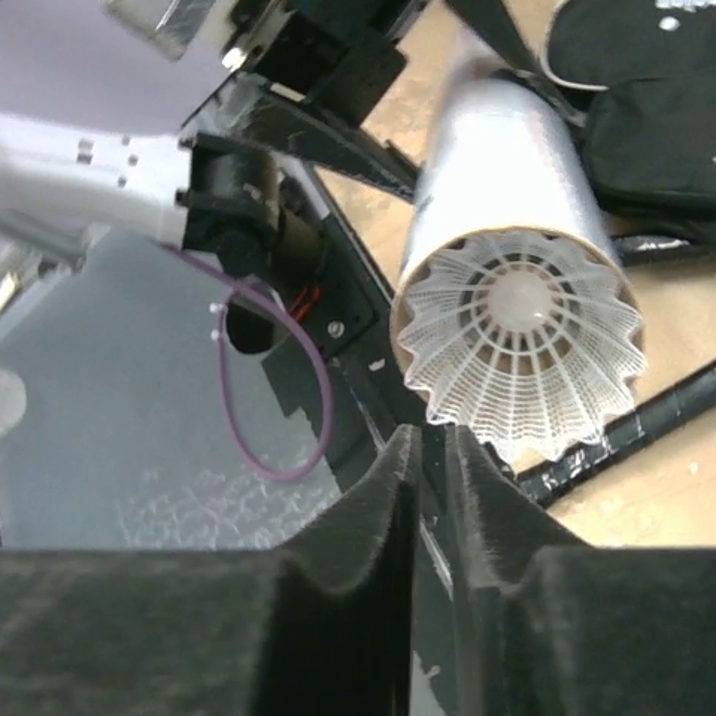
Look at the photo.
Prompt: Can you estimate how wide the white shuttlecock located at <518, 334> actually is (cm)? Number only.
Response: 5.8

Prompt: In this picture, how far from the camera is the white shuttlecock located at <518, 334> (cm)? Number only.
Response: 17.7

